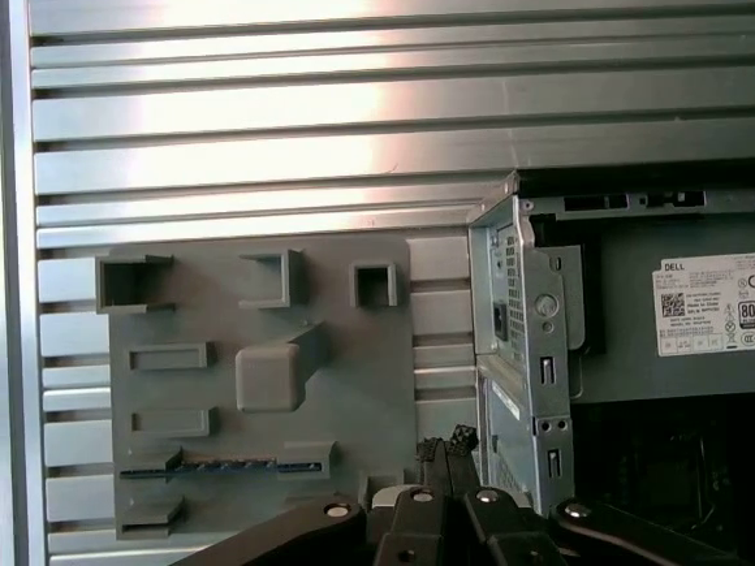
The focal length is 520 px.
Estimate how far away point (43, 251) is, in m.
0.380
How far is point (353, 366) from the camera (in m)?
0.372
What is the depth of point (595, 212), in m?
0.216
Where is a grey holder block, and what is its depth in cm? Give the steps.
Location: (274, 371)
Endpoints: (271, 342), (293, 410)
Apparent size = sqrt((293 - 271)**2 + (410 - 342)**2) = 71 px
True size ~ 3.3 cm
Distance from the camera = focal length * true size / apparent size = 520 * 3.3 / 71 = 24.2 cm
